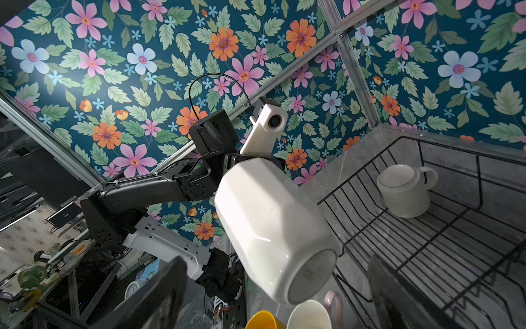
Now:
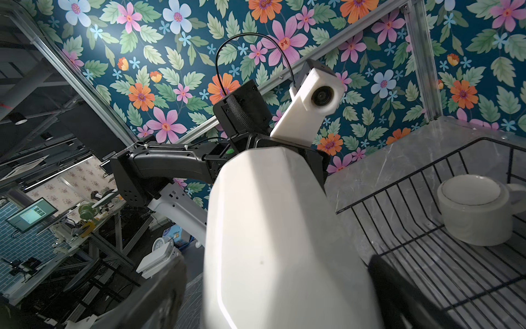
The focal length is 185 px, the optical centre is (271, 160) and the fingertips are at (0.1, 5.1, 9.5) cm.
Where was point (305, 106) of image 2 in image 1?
[265, 129]
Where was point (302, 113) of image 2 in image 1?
[263, 133]
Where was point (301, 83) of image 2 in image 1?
[258, 113]
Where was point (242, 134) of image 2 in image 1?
[214, 152]
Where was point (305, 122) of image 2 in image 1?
[265, 140]
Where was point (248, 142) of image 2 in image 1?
[225, 160]
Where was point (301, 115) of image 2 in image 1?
[262, 135]
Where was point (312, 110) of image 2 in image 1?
[269, 131]
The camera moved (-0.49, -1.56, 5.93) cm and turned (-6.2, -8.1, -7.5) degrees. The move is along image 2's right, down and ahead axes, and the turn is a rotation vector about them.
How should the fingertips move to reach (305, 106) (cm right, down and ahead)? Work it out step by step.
In image 1: (265, 129)
Lens distortion: small
With the camera's turn undone = (265, 129) rotated by (6.2, 8.1, 7.5) degrees = (297, 109)
Shift in x = 297 - 305 = -8 px, too small to triangulate
Estimated depth ≈ 17.5 cm
Right of the camera ≈ 3.2 cm
Down from the camera ≈ -4.7 cm
Offset = (right, down, depth) - fingertips = (3.2, -4.7, 17.5) - (0.1, 5.1, 9.5) = (3.1, -9.8, 8.0) cm
Between the fingers? no
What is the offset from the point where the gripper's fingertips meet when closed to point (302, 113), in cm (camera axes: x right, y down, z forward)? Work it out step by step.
In image 1: (263, 133)
Lens distortion: small
With the camera's turn undone = (263, 133) rotated by (6.2, 8.1, 7.5) degrees = (294, 113)
Shift in x = 294 - 302 = -8 px, too small to triangulate
Estimated depth ≈ 18.3 cm
Right of the camera ≈ 3.1 cm
Down from the camera ≈ -4.4 cm
Offset = (right, down, depth) - fingertips = (3.1, -4.4, 18.3) - (0.1, 5.1, 9.5) = (3.0, -9.5, 8.8) cm
Between the fingers? no
